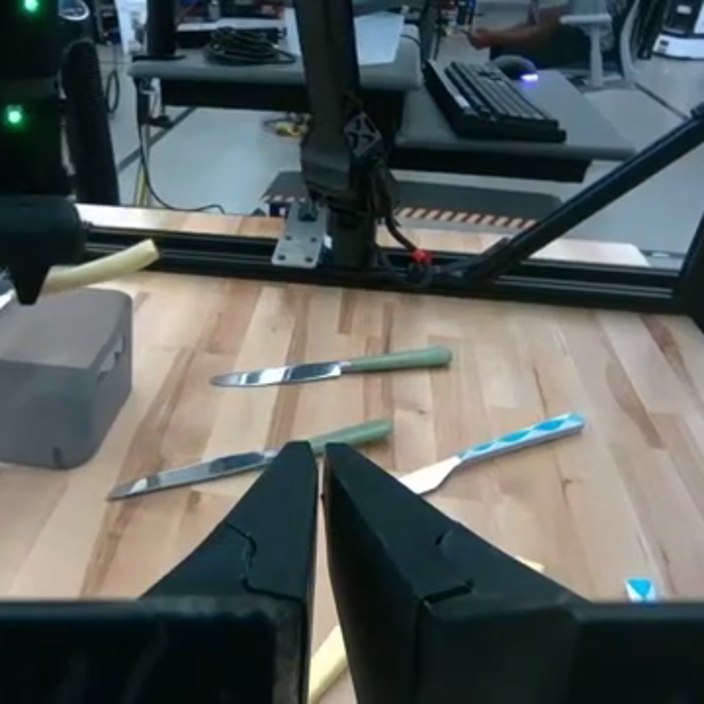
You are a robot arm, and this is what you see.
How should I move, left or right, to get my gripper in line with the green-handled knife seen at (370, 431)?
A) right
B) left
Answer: A
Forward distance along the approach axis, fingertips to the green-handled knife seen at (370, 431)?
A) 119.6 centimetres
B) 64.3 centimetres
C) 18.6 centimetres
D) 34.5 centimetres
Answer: D
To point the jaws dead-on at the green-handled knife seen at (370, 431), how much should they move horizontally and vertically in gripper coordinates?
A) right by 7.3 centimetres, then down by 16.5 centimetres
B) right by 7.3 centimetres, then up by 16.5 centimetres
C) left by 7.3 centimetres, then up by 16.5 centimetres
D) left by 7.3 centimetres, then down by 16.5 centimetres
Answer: A
